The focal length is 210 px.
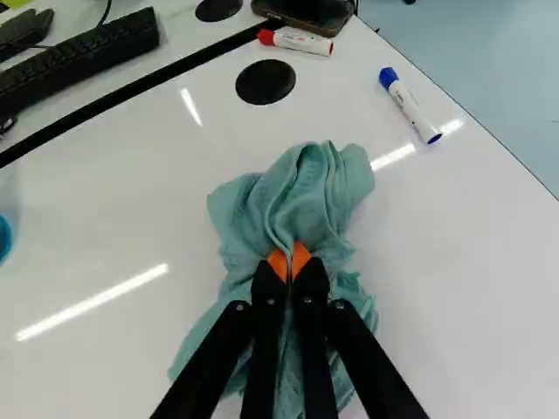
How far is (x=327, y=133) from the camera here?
0.264 meters

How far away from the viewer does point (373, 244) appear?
21.3 cm

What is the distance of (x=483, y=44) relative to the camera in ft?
4.273

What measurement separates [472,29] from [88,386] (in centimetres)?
236.5

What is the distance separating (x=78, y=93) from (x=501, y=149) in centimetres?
62.1

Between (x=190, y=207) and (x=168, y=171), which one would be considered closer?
(x=190, y=207)

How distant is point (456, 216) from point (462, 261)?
0.150ft

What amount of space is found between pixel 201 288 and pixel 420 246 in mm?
227

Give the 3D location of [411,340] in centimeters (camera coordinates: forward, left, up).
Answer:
(18.3, -11.1, -10.9)

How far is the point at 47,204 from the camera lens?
27.2cm

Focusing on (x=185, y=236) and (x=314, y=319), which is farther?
(x=185, y=236)

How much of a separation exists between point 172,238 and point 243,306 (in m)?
0.157

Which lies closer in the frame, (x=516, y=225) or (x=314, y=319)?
(x=314, y=319)

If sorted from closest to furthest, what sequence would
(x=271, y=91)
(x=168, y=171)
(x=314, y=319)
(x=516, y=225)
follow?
(x=314, y=319), (x=516, y=225), (x=168, y=171), (x=271, y=91)

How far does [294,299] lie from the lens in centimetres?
12.3

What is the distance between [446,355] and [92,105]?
56.4 cm

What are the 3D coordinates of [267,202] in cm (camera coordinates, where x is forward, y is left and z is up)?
(14.8, 1.4, 1.0)

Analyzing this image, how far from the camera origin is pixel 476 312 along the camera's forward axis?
18.4 cm

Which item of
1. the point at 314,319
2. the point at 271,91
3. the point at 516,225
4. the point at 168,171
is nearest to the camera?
the point at 314,319

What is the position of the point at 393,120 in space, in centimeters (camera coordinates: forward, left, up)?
(26.0, -13.4, 12.2)

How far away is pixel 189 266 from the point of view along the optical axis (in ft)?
0.737

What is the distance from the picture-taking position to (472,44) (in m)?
1.308

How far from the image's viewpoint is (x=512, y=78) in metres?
1.198
